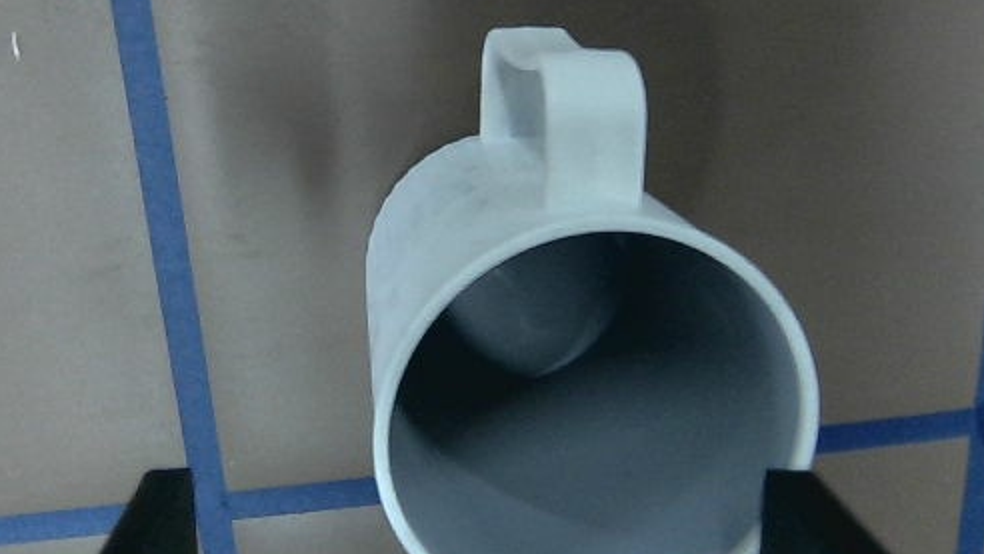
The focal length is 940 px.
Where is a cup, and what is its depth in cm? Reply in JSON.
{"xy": [597, 381], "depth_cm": 25.5}
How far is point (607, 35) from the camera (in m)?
0.256
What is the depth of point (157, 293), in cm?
27.3
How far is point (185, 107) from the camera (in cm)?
25.7
